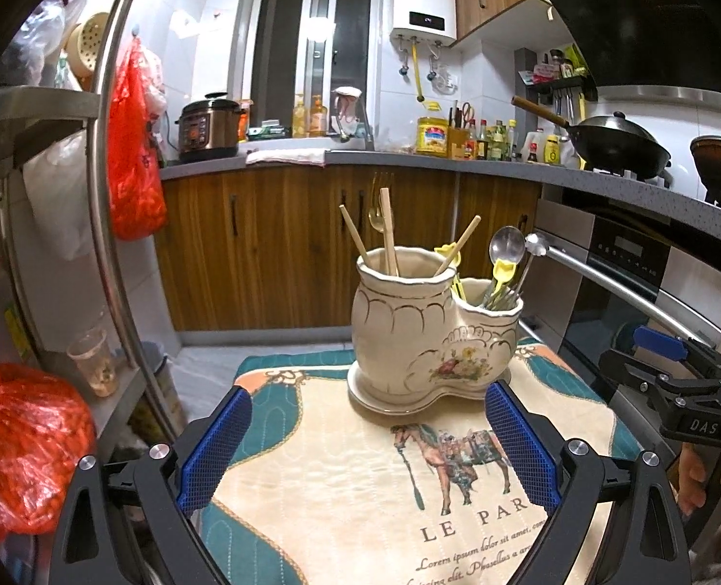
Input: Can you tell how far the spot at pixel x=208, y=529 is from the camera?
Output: That's 15.0 centimeters.
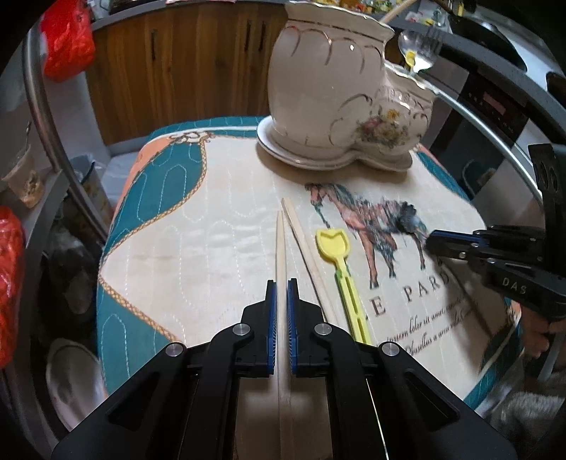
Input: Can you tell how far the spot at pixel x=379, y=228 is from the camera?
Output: That's 17.6 centimeters.
